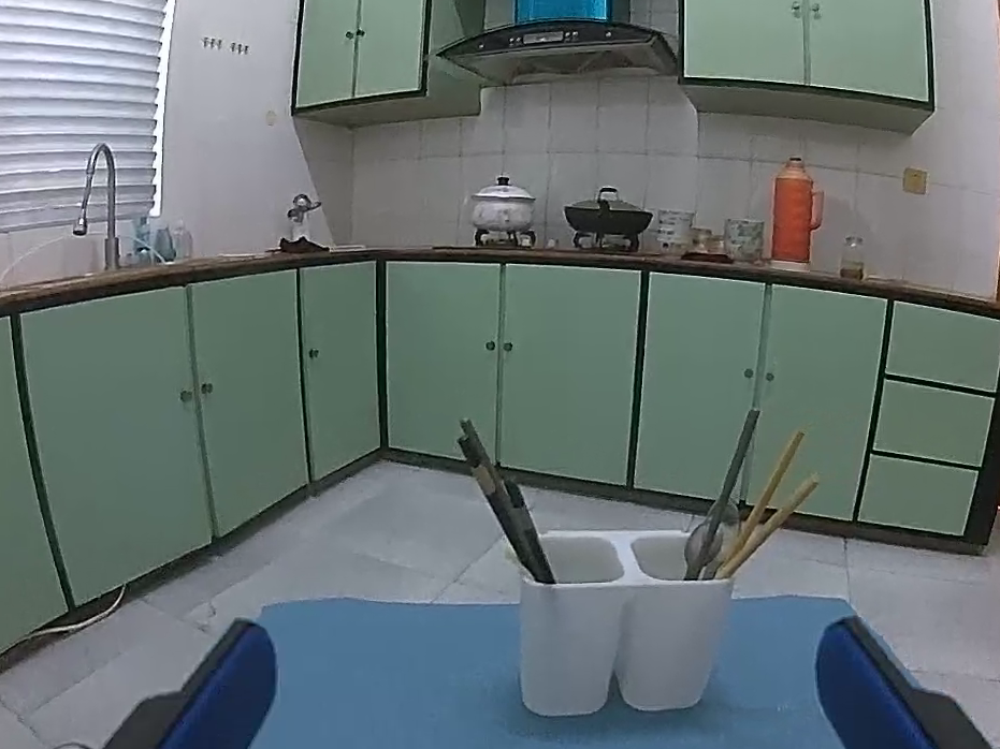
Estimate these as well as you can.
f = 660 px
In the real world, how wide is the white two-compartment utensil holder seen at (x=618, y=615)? 14.7 centimetres
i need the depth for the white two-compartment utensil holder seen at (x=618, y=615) 44.1 centimetres
